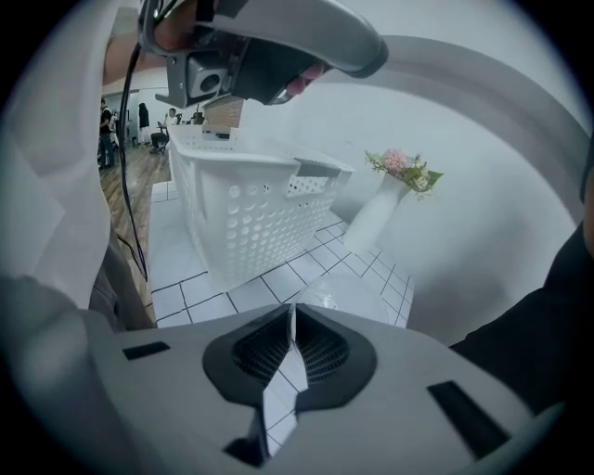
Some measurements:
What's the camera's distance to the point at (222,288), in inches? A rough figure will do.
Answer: 8 inches
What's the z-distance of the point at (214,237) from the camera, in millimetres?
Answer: 125 millimetres
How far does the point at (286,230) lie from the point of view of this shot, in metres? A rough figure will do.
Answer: 0.21 metres
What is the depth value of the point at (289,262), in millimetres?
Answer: 322 millimetres
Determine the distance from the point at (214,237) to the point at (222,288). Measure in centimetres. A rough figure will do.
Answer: 13 centimetres
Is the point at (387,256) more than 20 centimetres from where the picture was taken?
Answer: Yep
